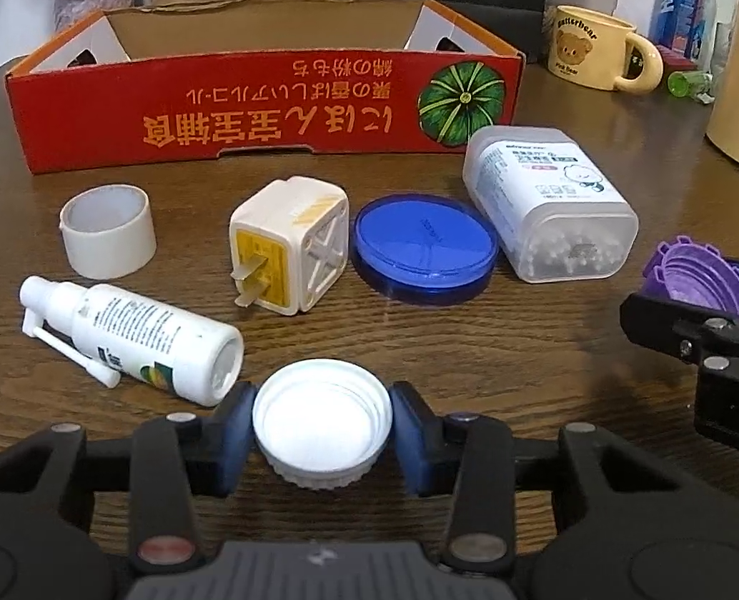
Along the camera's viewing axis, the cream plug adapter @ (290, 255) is 0.193 m out.
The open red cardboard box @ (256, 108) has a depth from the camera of 0.298 m.
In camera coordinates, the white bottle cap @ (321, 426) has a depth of 0.144 m.
